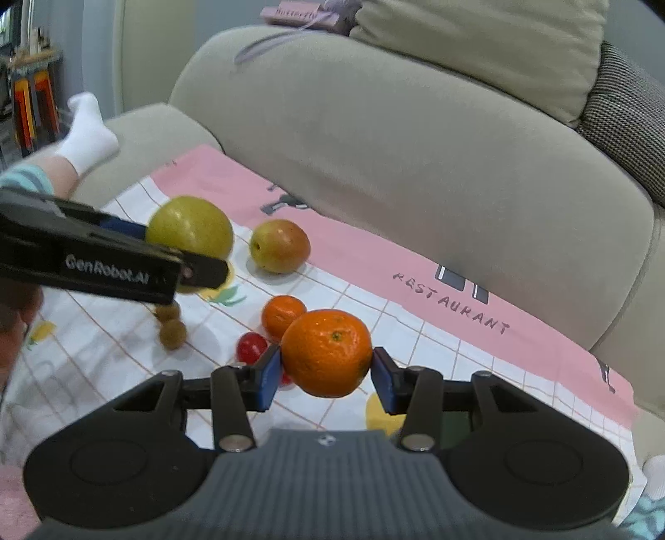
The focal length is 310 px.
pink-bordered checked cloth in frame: Y.
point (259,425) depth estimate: 23.2 centimeters.
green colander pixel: Not in frame.
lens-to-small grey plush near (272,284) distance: Not found.
